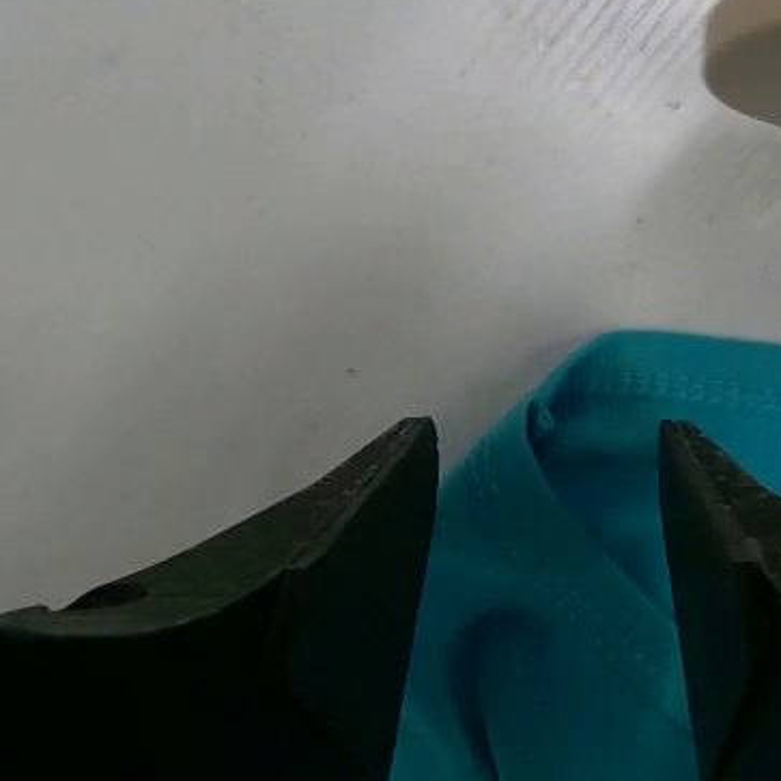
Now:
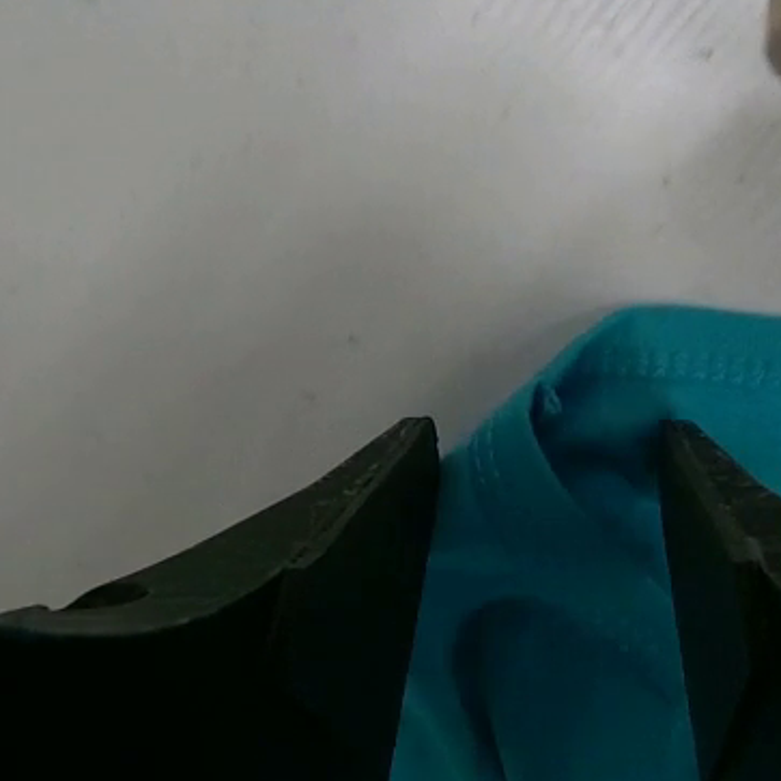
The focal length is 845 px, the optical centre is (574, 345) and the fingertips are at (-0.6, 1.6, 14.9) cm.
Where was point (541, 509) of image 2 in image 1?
[531, 524]
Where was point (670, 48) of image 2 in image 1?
[642, 100]
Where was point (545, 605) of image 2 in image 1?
[539, 615]
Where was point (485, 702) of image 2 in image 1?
[478, 713]
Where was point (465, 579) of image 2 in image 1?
[462, 590]
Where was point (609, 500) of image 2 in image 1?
[601, 514]
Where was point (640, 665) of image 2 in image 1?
[629, 674]
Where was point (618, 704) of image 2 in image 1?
[604, 715]
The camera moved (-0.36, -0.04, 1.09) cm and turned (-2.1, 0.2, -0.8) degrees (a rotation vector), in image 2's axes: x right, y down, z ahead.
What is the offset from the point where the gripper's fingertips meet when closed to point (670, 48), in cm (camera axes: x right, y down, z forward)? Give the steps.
Same point in image 1: (642, 100)
Lens distortion: small
Without the rotation = (642, 100) rotated by (2.1, -0.2, 0.8) degrees = (643, 67)
Disparity in x = 643 - 670 = -27 px
Pixels from centre = 643 - 574 = 69 px
Depth = (focal length · move right - pixels from centre · move ahead) / disparity = (845 · (-0.36) - 69 · 1.09) / (-27) = (-304.2 - 75.21) / (-27) = -379.41 / (-27) = 14.1 cm
Right of the camera = (x - centre x) · depth / focal length = (670 - 574) · 14.1 / 845 = 1.6 cm
Down from the camera = (y - centre y) · depth / focal length = (48 - 345) · 14.1 / 845 = -5.0 cm
From the fingertips = (right, down, depth) - fingertips = (1.6, -5.0, 14.1) - (-0.6, 1.6, 14.9) = (2.2, -6.6, -0.8) cm
Would the fingertips close on that exact spot? no
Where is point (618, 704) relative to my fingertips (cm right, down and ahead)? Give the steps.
Same point in image 1: (604, 715)
Lens distortion: small
Without the rotation = (604, 715) rotated by (2.1, -0.2, 0.8) degrees = (596, 679)
Disparity in y = 679 - 704 = -25 px
Pixels from centre = 679 - 345 = 334 px
Depth = (focal length · move down - pixels from centre · move ahead) / disparity = (845 · (-0.04) - 334 · 1.09) / (-25) = (-33.8 - 364.06) / (-25) = -397.86 / (-25) = 15.9 cm
Right of the camera = (x - centre x) · depth / focal length = (618 - 574) · 15.9 / 845 = 0.8 cm
Down from the camera = (y - centre y) · depth / focal length = (704 - 345) · 15.9 / 845 = 6.8 cm
From the fingertips = (right, down, depth) - fingertips = (0.8, 6.8, 15.9) - (-0.6, 1.6, 14.9) = (1.4, 5.2, 1.0) cm
Would the fingertips close on that exact spot? no
